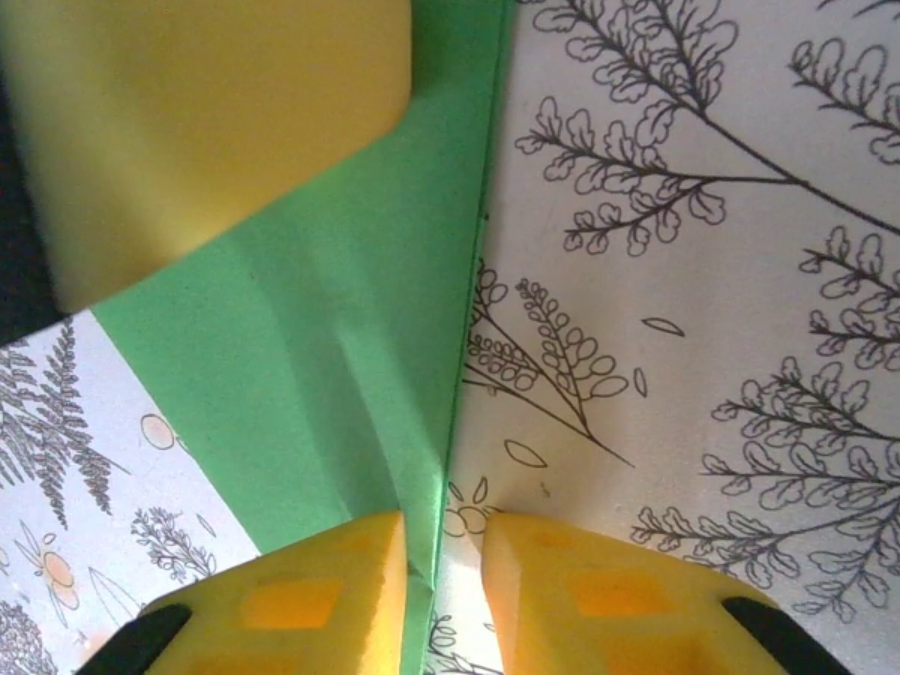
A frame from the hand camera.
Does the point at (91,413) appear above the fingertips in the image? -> Yes.
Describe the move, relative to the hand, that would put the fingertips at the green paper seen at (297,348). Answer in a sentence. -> Reaching the green paper seen at (297,348) means the fingers travel 2.5 centimetres left, 2.7 centimetres up and 1.3 centimetres forward.
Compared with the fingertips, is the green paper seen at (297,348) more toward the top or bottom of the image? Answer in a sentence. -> The green paper seen at (297,348) is nearer the top of the image than the fingertips.
